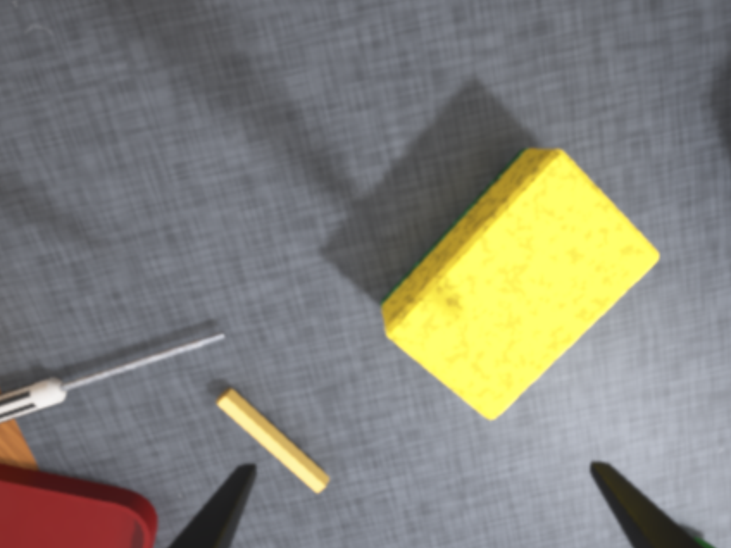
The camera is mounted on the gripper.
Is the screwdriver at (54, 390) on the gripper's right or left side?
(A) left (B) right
A
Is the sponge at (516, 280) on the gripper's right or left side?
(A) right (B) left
A
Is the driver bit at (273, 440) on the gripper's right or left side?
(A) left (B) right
A
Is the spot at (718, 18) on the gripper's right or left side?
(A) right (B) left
A
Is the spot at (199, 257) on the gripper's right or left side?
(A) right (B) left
B
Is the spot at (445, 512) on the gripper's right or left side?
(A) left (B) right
B
